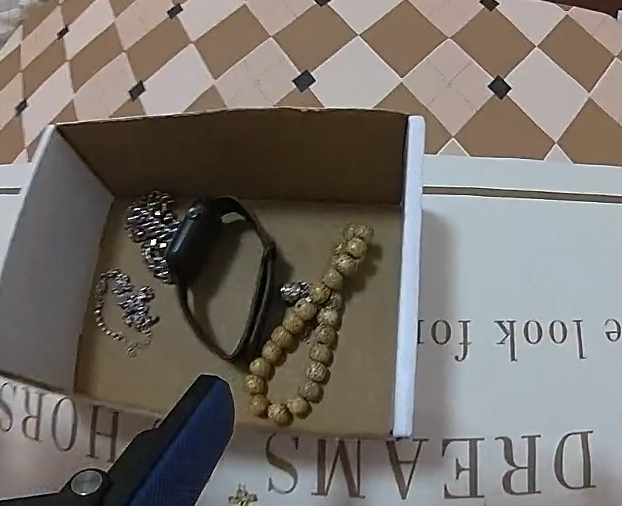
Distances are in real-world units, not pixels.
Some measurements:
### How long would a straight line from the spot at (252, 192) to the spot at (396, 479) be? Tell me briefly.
Roughly 15.6 cm in a straight line.

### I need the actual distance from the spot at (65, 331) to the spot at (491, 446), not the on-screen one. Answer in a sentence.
They're about 21.8 cm apart.

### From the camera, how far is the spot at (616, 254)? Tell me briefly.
21.1 cm from the camera.

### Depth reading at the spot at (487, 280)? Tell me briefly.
Depth: 21.9 cm.

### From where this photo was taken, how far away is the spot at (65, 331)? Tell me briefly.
Somewhere near 22.7 cm.

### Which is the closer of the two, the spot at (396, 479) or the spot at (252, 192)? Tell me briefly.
The spot at (396, 479), it seems.

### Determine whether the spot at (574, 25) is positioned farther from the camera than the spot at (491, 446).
yes

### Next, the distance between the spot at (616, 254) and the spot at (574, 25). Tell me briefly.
Around 18.2 cm, point to point.

